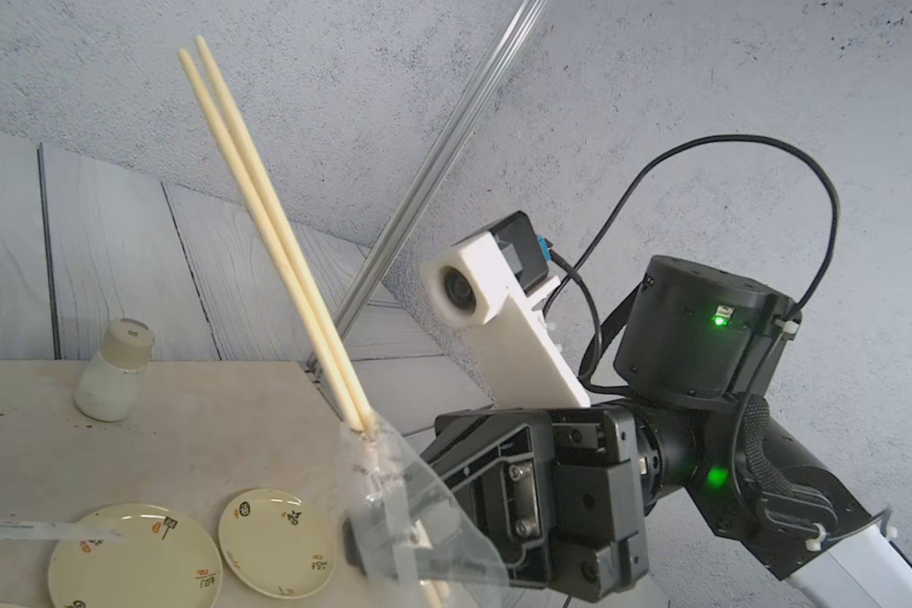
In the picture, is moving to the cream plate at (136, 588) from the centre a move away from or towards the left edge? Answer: Towards.
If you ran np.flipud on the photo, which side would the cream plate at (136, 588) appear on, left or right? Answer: Left.
